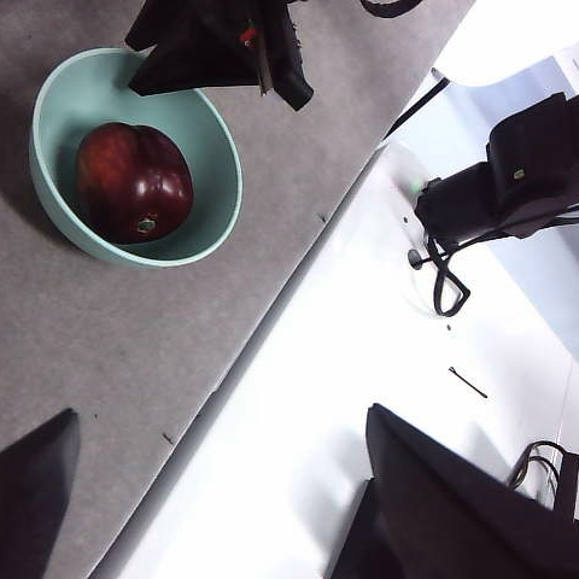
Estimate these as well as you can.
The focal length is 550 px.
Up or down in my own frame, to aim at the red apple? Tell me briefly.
Up from the camera's view.
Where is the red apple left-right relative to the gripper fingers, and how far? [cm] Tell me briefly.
Close to 4.7 centimetres to the left.
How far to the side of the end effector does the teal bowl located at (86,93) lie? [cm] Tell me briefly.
It comes to 7.7 centimetres to the left.
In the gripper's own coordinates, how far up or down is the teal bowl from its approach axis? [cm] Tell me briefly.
6.7 centimetres up relative to the gripper axis.
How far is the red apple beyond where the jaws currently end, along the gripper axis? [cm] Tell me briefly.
Roughly 17.6 centimetres ahead of the tips.
